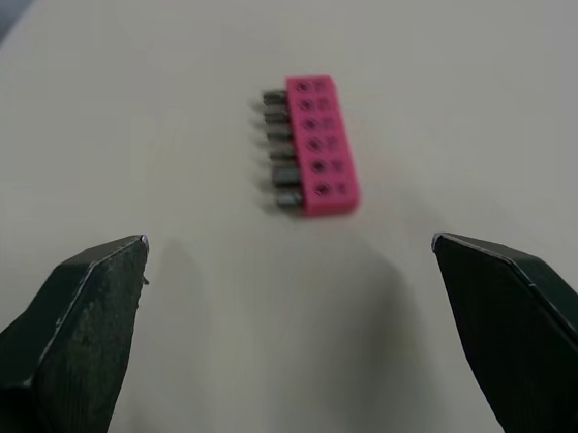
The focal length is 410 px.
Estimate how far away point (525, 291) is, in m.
0.065
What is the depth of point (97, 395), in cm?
6.8
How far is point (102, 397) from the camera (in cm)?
7.0
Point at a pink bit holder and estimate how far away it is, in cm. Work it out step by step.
Pixel: (314, 145)
Endpoints: (270, 154), (347, 139)
Size in pixels = √((347 - 270)² + (154 - 139)²) = 78 px
Actual size ≈ 2.6 cm
Distance from the camera = focal length × actual size / size in pixels = 410 × 2.6 / 78 = 13.7 cm
